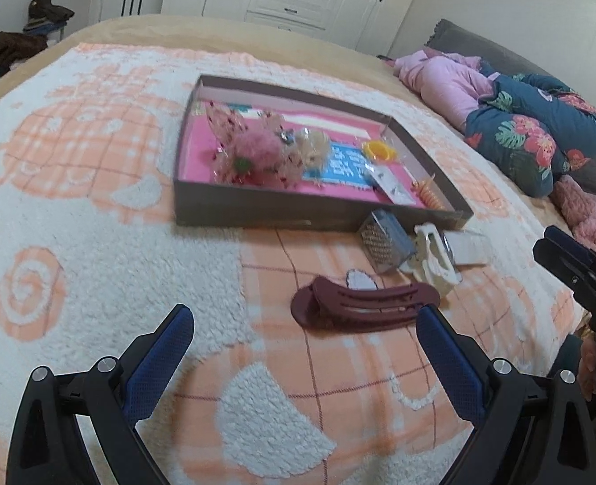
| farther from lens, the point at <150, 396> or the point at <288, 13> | The point at <288, 13> |
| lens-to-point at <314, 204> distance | 7.6 inches |
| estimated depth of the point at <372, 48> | 91.4 inches |
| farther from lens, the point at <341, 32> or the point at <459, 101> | The point at <341, 32> |
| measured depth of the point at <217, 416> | 4.2 inches |
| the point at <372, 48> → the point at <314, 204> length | 119.8 inches |
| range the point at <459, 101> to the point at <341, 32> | 84.6 inches |
